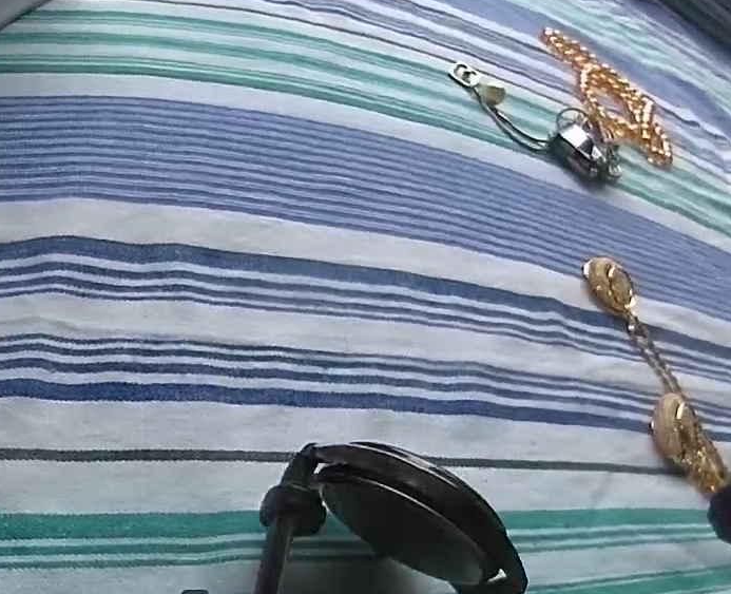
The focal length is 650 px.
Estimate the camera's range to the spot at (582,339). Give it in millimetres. It's roughly 213 mm from the lens.
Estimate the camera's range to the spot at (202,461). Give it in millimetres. It's roughly 134 mm from the lens.
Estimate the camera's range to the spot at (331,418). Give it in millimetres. It's roughly 154 mm from the lens.
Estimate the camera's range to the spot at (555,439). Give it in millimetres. It's roughly 181 mm from the lens.
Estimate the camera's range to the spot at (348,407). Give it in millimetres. It's roughly 158 mm from the lens.
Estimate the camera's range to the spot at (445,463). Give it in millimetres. It's roughly 160 mm from the lens.
